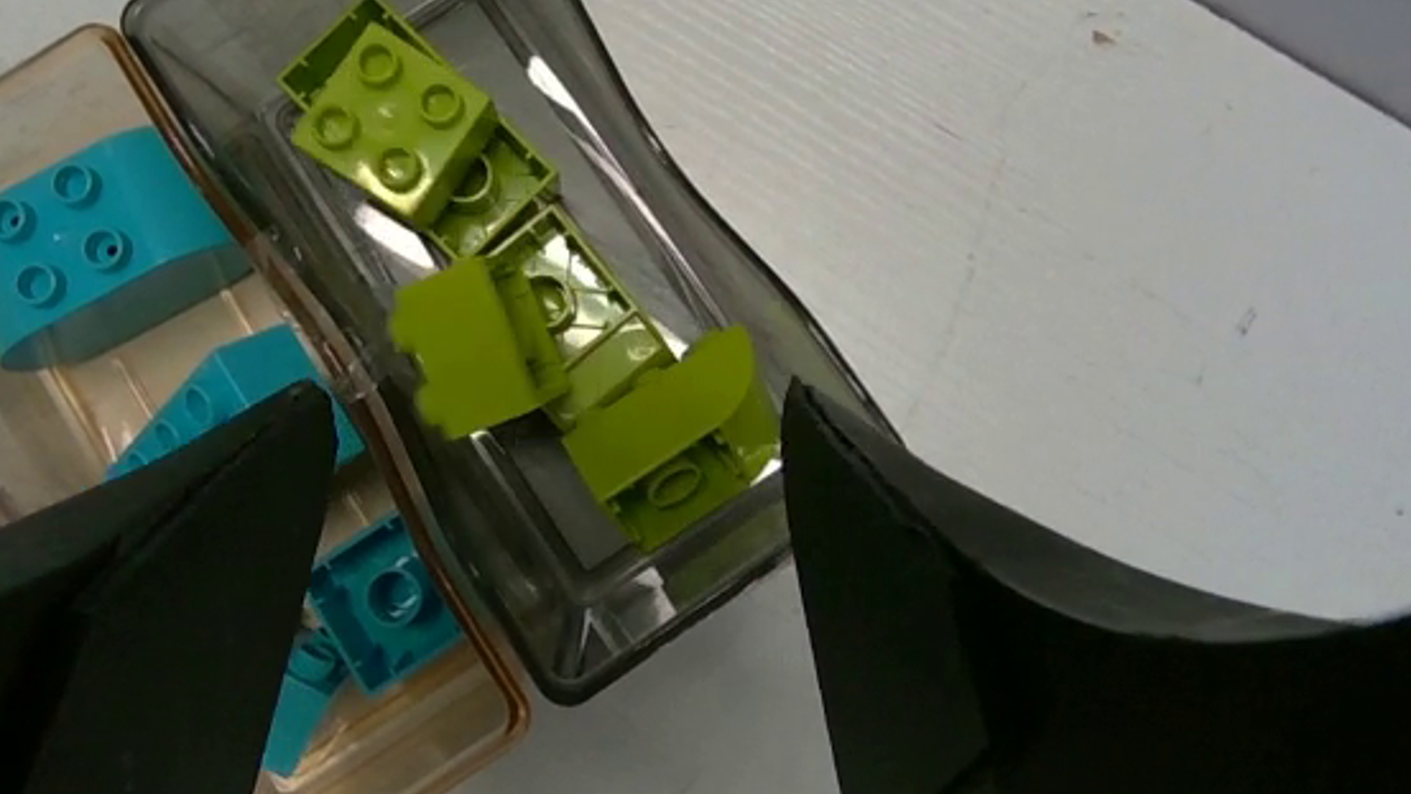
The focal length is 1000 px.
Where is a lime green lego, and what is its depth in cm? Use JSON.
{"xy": [396, 121], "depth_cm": 21.4}
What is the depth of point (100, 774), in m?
0.08
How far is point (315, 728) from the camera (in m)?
0.21
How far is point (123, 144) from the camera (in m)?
0.22
